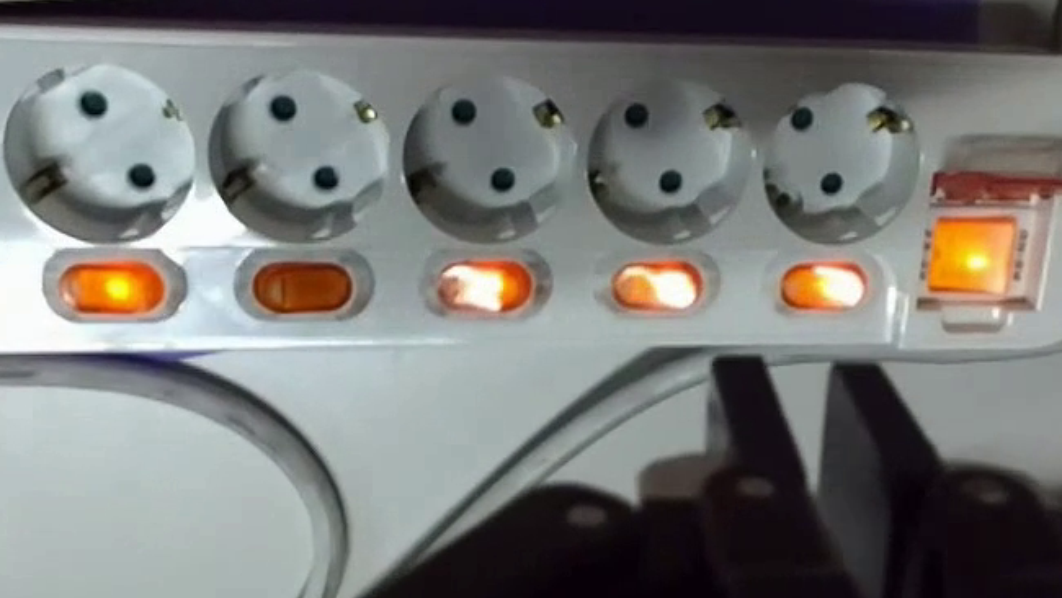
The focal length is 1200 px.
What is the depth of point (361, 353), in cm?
32.5
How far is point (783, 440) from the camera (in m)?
0.142
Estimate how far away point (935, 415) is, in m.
0.359
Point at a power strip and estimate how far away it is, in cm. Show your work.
Position in the image: (48, 188)
Opposite edges: (432, 36), (432, 343)
Span in the image = 343 - 36 = 307 px
Physical span: about 7.3 cm
Depth = focal length * physical span / span in the image = 1200 * 7.3 / 307 = 28.5 cm
